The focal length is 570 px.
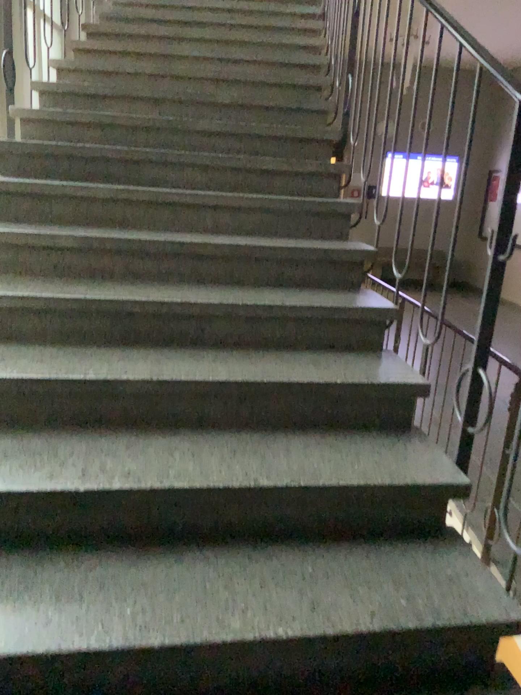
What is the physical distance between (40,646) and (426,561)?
34.6 inches

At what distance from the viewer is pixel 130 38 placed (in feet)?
12.4

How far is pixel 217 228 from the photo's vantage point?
7.70 feet

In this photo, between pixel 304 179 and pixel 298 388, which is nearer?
pixel 298 388

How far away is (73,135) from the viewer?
110 inches

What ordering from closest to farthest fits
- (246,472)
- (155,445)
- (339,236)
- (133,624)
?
1. (133,624)
2. (246,472)
3. (155,445)
4. (339,236)

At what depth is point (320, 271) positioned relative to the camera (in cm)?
223

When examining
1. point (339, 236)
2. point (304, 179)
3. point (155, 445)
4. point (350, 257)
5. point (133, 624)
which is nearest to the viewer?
point (133, 624)

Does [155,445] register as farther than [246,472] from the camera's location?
Yes

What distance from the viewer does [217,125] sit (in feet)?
9.86

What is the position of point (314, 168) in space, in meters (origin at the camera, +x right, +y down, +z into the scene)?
(0.26, -0.82, 2.75)

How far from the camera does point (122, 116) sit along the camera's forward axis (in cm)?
300

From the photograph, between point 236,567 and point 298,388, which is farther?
point 298,388

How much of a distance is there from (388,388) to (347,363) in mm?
202

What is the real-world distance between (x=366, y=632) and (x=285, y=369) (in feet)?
2.52

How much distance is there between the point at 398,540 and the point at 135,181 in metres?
1.78

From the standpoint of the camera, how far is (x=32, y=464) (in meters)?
1.39

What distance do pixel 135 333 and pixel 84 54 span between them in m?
2.65

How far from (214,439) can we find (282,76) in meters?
2.63

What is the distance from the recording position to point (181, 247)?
2.13 meters

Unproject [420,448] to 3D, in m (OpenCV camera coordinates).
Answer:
(0.47, 0.32, 1.68)

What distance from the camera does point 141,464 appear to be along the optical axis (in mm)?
1427

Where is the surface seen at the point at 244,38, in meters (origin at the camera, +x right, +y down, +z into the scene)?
(-0.10, -2.00, 3.81)
